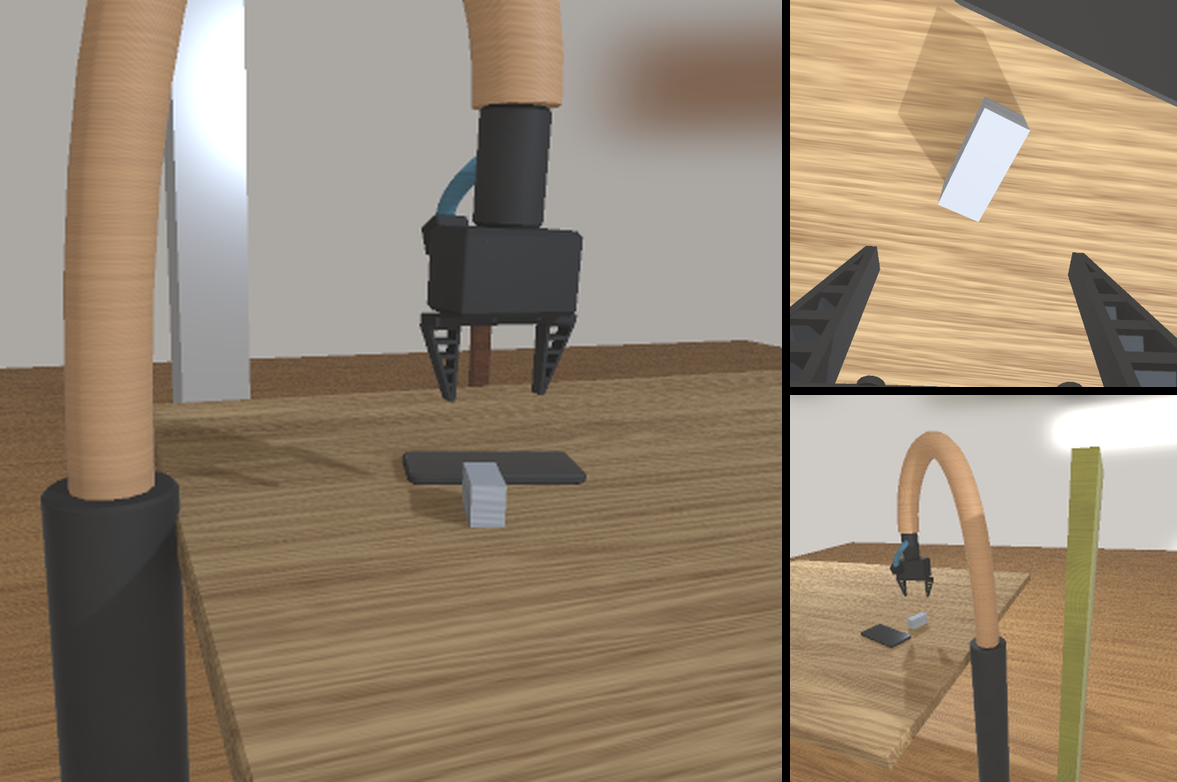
Out of the point at <977, 47> and the point at <911, 284>, closest to the camera is the point at <977, 47>.
The offset in depth of the point at <979, 248> relative to the block at <983, 159> is 0.058 m.
The distance separating the block at <983, 159> and the point at <960, 293> is roughly 0.118 m.
Looking at the point at <1132, 44> and the point at <885, 285>, the camera sits closer to the point at <1132, 44>.
